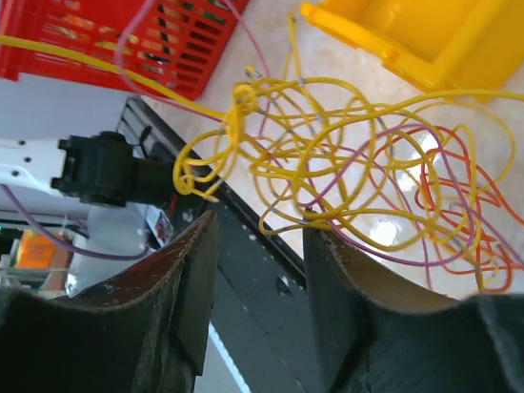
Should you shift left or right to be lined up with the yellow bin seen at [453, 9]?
right
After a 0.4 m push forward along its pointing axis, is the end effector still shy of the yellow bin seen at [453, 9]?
nope
